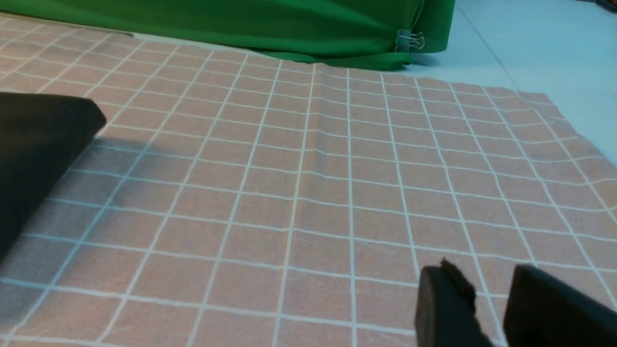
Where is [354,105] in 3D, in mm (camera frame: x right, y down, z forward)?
(56, -83, 538)

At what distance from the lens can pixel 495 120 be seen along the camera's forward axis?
0.541 metres

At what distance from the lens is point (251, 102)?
1.692 feet

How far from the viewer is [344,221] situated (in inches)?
14.10

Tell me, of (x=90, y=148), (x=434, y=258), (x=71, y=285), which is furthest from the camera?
(x=90, y=148)

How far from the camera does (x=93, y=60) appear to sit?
0.565 meters

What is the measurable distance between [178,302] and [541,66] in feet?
2.259

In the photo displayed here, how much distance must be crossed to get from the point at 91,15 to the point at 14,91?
0.220m

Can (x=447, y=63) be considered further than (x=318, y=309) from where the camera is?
Yes

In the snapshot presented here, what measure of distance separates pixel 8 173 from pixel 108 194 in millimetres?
70

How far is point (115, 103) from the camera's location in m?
0.481

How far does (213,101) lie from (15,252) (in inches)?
10.40

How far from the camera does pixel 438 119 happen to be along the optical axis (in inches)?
20.79

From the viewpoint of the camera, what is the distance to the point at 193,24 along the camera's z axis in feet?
2.095

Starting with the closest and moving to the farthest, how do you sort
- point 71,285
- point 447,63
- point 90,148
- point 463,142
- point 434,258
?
point 71,285 → point 434,258 → point 90,148 → point 463,142 → point 447,63

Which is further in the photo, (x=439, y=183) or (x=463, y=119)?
(x=463, y=119)

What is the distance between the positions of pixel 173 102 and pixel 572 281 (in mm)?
419

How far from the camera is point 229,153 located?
0.423 metres

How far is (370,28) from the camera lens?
62.3 centimetres

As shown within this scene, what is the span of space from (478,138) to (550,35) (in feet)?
1.759

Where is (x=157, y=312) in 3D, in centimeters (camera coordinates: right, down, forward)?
(-9.2, 8.5, 27.1)

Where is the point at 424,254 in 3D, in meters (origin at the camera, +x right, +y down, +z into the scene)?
(0.089, 0.062, 0.335)
